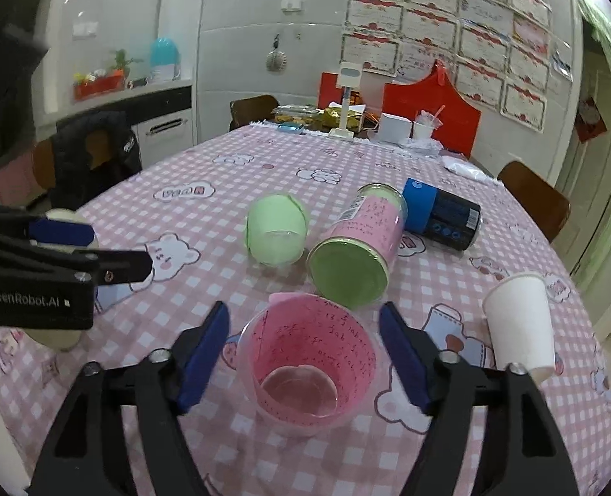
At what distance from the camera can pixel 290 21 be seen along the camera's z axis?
2.946 ft

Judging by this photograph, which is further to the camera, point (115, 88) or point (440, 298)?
point (115, 88)

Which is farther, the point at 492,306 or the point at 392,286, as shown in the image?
the point at 392,286

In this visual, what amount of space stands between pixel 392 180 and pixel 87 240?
48.9cm

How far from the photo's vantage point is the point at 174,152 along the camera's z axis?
128.0cm

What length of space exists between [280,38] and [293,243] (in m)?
1.27

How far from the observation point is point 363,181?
44.7 cm

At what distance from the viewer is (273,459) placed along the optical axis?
0.376ft

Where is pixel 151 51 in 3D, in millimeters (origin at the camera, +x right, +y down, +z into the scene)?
(-909, -1145, 978)

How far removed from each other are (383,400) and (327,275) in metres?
0.11

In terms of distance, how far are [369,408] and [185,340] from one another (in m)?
0.13

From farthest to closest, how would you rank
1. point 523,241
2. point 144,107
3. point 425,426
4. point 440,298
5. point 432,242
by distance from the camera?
point 144,107 > point 523,241 > point 432,242 > point 440,298 > point 425,426

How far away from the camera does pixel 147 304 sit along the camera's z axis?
192 millimetres

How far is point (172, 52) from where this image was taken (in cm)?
102.6

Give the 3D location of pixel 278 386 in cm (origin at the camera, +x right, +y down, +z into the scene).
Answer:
(-1.8, 9.3, 15.6)

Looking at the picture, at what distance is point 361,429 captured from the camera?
134mm

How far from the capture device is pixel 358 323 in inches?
5.07

